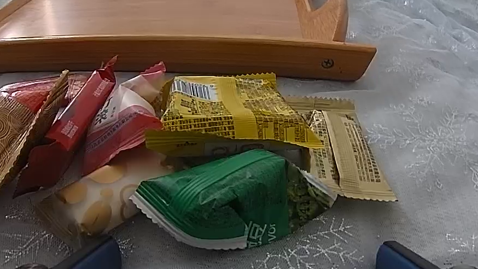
If the tray at (144, 56) were pushed to the left in the image, would it end up nearer the photo's centre? Format: JSON -> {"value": "no"}
If you push the tray at (144, 56) toward the centre of the photo, on which side of it are you, right or left? Format: JSON -> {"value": "left"}
